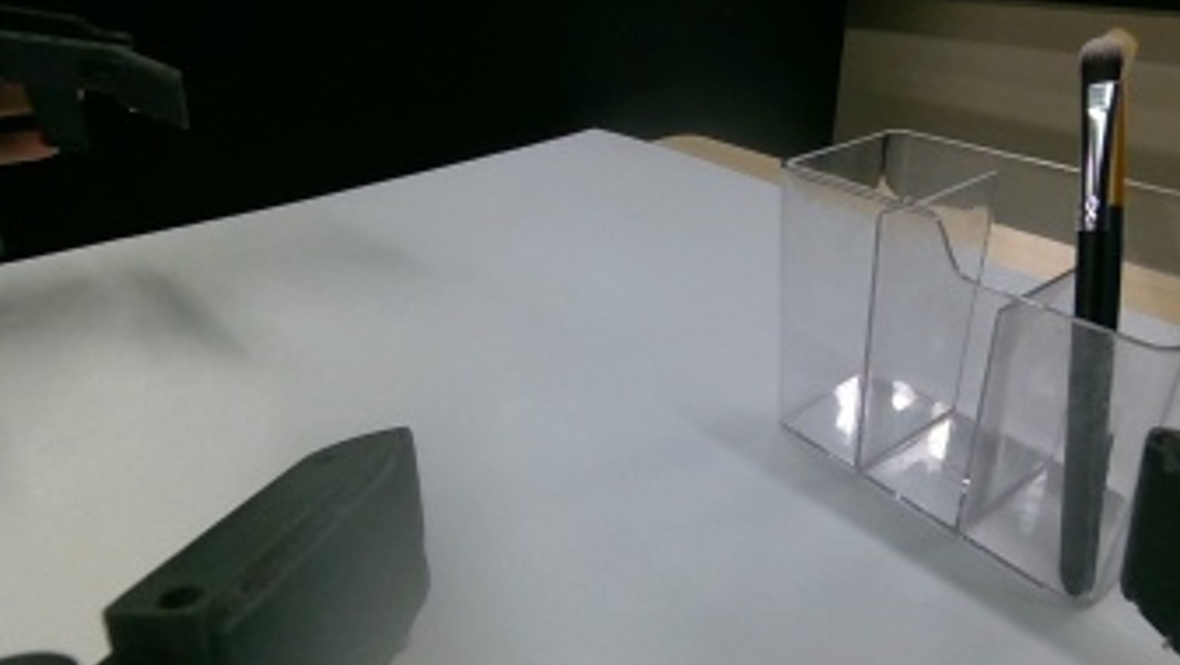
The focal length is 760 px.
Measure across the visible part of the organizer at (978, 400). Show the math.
Physical size ≈ 11.9 cm
Opposite edges: (958, 544), (1046, 162)
Size in pixels = sqrt((1046 - 958)^2 + (544 - 162)^2) = 392 px
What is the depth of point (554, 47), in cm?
96.9
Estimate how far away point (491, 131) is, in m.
0.979
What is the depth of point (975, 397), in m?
0.210
